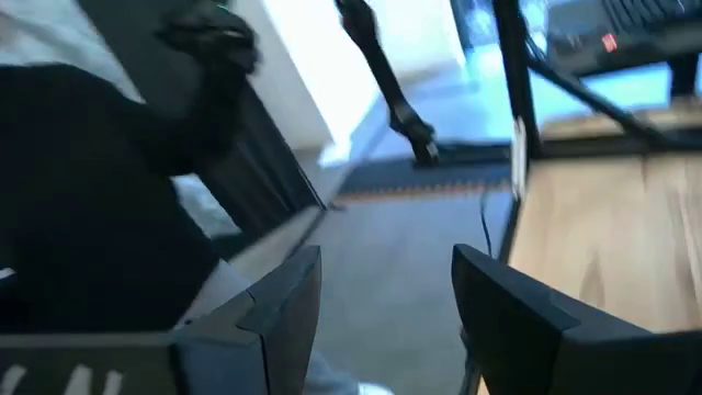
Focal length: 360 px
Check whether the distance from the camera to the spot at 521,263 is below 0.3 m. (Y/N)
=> N.
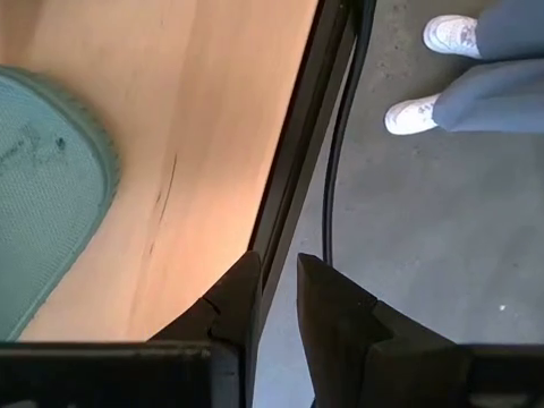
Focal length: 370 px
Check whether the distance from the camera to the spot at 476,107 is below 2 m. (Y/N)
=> Y.
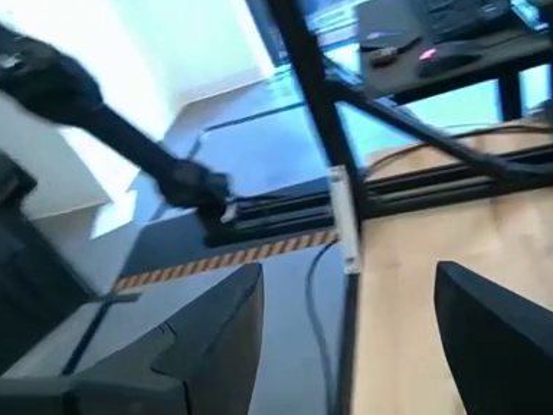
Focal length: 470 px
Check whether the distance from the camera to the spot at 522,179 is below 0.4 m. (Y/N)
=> N.
